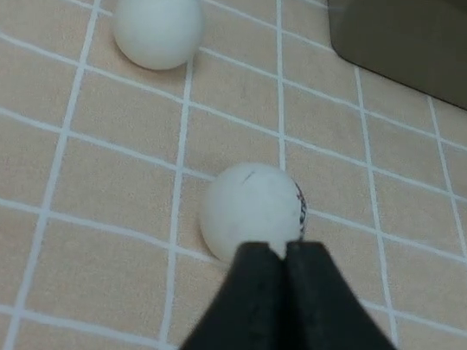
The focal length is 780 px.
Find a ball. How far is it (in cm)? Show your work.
Pixel: (252, 209)
Edge pixels: (198, 216), (305, 205)
Span in the image = √((305 - 198)² + (216 - 205)²) = 108 px
Physical span ≈ 3.9 cm
Distance = focal length · physical span / span in the image = 780 · 3.9 / 108 = 28.2 cm
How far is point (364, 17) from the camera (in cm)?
39.7
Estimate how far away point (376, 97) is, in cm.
41.6
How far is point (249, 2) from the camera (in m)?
0.418
